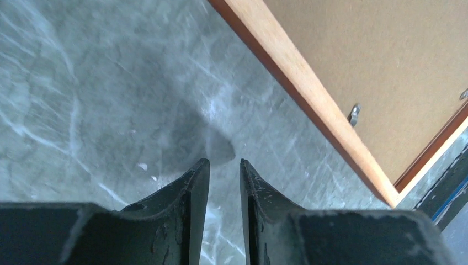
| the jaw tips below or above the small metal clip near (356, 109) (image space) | below |
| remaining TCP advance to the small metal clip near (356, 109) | 4.6 centimetres |
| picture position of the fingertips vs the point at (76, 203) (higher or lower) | higher |
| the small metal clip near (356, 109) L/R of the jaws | right |
